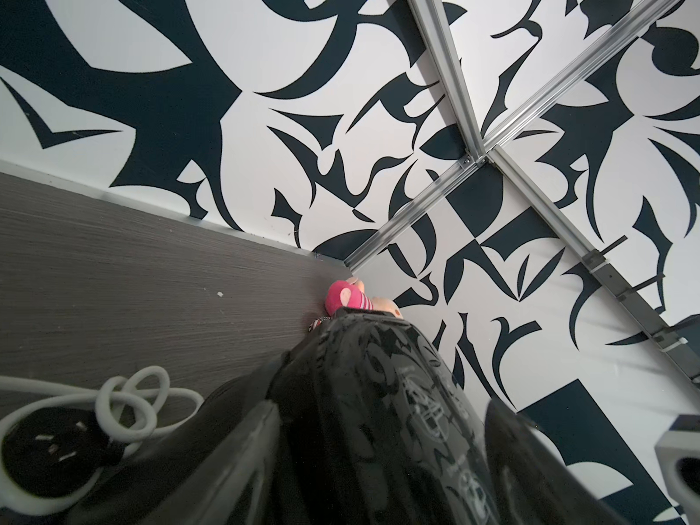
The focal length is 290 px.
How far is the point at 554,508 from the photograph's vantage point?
0.059 meters

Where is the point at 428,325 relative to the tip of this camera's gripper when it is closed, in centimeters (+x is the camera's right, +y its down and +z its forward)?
(18.9, 9.8, 62.0)

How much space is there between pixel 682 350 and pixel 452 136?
0.547 metres

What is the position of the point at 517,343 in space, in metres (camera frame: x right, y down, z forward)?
(0.363, 0.162, 0.608)

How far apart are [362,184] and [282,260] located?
0.217 m

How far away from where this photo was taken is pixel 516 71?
0.536 m

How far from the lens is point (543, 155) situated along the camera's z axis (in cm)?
63.2

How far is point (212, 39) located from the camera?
311 millimetres

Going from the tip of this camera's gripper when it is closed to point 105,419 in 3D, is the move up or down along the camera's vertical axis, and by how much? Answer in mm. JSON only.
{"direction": "down", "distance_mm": 52}

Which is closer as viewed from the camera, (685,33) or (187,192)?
(187,192)

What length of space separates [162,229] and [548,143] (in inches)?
29.93

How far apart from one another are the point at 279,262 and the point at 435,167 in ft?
1.373

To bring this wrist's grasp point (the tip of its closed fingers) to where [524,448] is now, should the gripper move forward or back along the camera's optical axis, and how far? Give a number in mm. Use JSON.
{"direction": "back", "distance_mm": 26}

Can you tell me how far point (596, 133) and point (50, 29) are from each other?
33.35 inches

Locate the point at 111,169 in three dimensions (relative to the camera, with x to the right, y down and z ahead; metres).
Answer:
(-0.279, -0.103, 0.368)

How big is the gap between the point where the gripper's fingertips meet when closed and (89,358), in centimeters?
26.7

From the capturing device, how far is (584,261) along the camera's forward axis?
537 mm

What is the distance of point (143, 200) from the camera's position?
41.4 centimetres

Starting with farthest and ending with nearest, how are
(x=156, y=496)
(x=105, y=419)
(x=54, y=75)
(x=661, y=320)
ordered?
(x=661, y=320), (x=54, y=75), (x=105, y=419), (x=156, y=496)

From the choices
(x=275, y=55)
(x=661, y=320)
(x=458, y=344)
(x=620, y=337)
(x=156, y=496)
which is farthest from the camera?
(x=458, y=344)

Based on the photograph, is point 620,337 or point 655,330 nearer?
point 655,330

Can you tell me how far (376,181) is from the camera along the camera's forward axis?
623 millimetres

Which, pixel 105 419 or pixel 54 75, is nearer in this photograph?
pixel 105 419

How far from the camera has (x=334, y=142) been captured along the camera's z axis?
1.612ft

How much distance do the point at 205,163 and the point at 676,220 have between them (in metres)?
0.815

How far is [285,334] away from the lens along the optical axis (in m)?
0.448

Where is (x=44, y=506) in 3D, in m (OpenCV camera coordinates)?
(-0.167, 0.125, 0.181)
